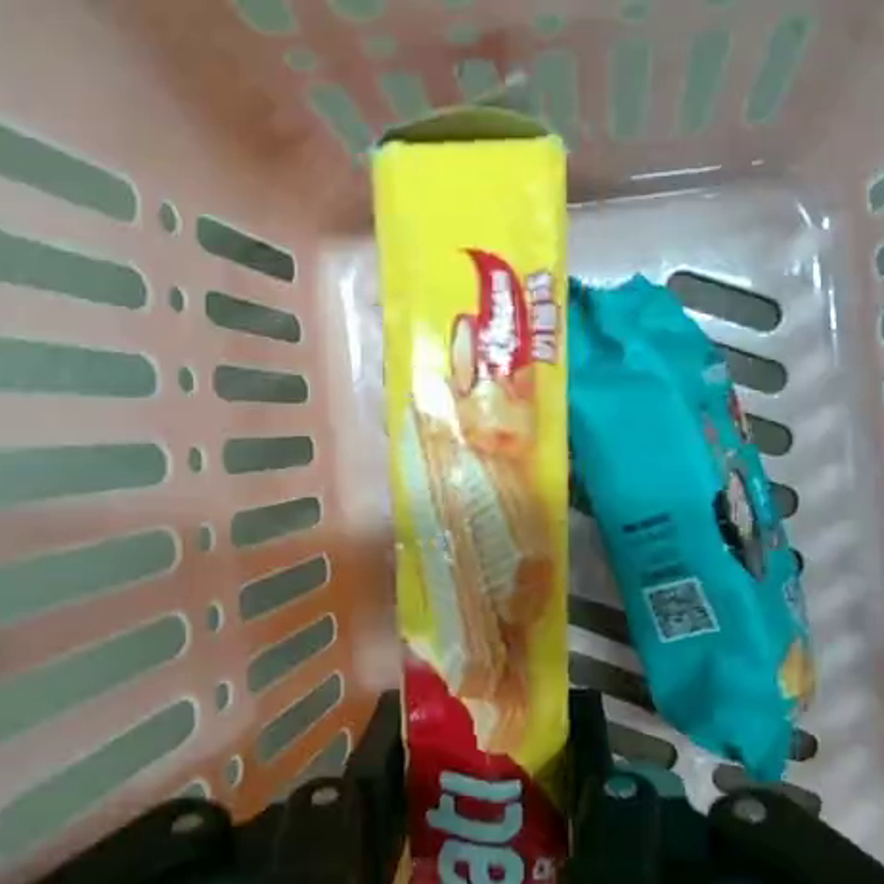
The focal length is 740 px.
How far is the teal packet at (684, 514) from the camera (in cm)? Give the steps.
Actual span ≈ 12.4 cm
Edges: (605, 288), (776, 778)
Apparent span = √((776 - 605)² + (778 - 288)²) = 519 px
Distance from the camera = focal length · actual span / apparent span = 740 · 12.4 / 519 = 17.7 cm
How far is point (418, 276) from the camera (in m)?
0.106
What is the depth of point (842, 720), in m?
0.218
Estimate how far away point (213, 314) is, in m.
0.164
